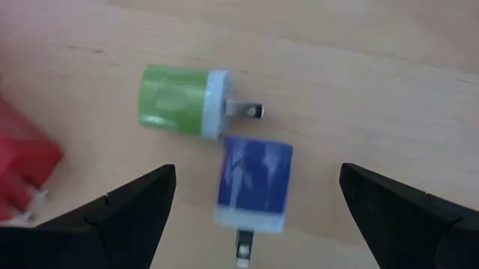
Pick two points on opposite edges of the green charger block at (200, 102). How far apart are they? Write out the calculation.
True span ≈ 5.1 cm
Opposite edges: (139, 98), (263, 108)
Span in pixels = sqrt((263 - 139)^2 + (108 - 98)^2) = 124 px
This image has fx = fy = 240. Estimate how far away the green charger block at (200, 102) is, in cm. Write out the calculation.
Distance = focal length * true span / span in pixels = 240 * 5.1 / 124 = 9.9 cm
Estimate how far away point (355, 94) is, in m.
0.118
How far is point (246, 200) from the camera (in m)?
0.090
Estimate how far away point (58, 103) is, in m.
0.130
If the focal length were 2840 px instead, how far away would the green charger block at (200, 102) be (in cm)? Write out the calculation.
Distance = focal length * true span / span in pixels = 2840 * 5.1 / 124 = 116.8 cm
